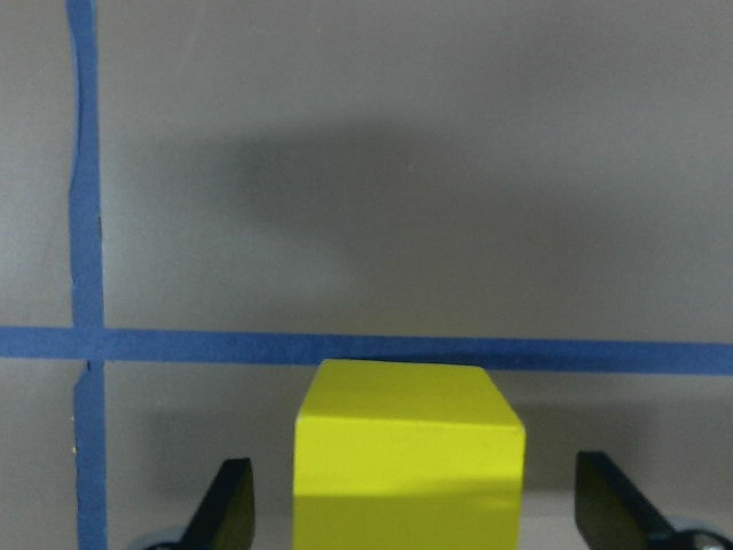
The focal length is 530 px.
[request] How far do I need to slide sideways to line up with the block near (410, 449)? Give it in m.
[reply] left 0.003 m
[request] vertical distance from gripper axis to the block near (410, 449) (end-effector frame)?
A) down 0.026 m B) up 0.026 m
[reply] B) up 0.026 m
[request] How far away from the viewer does the block near (410, 449) sit?
A) 0.078 m B) 0.112 m
[reply] B) 0.112 m
